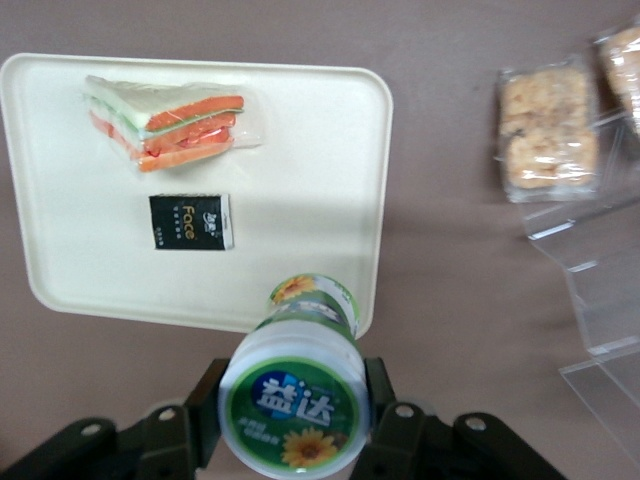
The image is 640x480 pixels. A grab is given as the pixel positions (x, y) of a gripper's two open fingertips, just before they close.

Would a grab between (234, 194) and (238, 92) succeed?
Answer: No

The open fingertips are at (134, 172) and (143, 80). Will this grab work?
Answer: Yes

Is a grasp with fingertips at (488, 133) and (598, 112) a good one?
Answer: Yes

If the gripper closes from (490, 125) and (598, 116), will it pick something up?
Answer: Yes

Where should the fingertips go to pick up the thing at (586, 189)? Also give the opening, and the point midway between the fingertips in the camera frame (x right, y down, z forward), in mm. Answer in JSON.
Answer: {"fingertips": [[488, 131], [601, 130]], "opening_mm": 90, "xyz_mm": [182, -91, 316]}

